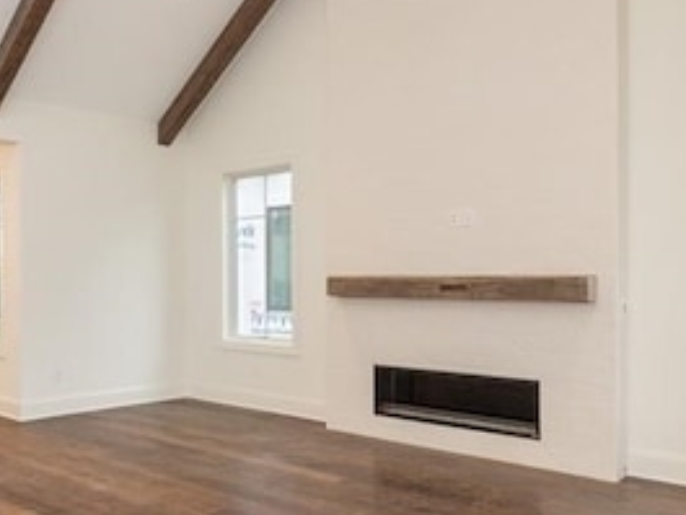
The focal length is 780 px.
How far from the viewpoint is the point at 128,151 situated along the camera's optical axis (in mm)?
7528

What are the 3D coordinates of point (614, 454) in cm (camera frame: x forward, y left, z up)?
(527, -161, -120)

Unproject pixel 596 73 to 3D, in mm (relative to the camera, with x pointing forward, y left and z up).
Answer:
(5263, -1549, 1171)

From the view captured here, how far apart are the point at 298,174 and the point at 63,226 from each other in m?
2.23

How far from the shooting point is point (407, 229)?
6.09 metres

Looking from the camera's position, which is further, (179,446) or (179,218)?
(179,218)

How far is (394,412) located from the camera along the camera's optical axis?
20.3 feet

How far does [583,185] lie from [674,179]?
498 millimetres

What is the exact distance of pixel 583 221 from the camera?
211 inches

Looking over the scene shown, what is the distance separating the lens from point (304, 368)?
7045 millimetres

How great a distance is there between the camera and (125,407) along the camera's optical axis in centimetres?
726

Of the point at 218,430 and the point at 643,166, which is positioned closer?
the point at 643,166

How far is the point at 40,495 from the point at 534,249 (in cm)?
353

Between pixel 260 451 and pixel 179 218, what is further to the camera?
pixel 179 218

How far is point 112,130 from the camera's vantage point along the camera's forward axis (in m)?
7.37

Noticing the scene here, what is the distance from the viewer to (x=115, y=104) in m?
7.23

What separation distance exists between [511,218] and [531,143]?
1.71 feet

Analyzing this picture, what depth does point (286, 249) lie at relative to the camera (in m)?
7.28

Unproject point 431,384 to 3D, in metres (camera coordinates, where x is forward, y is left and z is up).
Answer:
(6.03, -0.60, -0.93)

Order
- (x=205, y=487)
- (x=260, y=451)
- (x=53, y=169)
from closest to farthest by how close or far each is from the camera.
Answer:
(x=205, y=487)
(x=260, y=451)
(x=53, y=169)

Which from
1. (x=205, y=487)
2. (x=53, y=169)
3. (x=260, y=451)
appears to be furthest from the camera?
(x=53, y=169)

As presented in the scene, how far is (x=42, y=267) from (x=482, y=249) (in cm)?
380

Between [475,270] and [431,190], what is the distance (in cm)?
68
